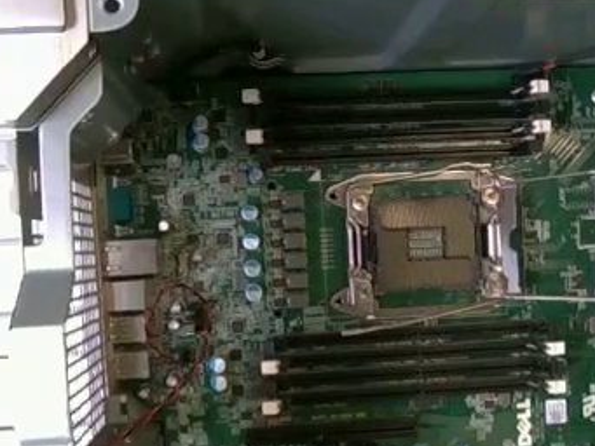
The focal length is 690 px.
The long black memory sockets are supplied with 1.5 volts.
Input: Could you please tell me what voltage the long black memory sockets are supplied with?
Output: They are supplied with 1.5 volts.
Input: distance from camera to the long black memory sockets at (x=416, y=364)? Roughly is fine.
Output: 36 centimetres
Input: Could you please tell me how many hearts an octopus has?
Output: Three hearts
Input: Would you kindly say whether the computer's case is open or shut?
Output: The computer's case is open, with its insides exposed.
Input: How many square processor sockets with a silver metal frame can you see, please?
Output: One
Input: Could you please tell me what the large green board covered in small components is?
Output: A computer motherboard
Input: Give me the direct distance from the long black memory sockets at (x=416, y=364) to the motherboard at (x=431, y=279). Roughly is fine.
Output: 5 centimetres
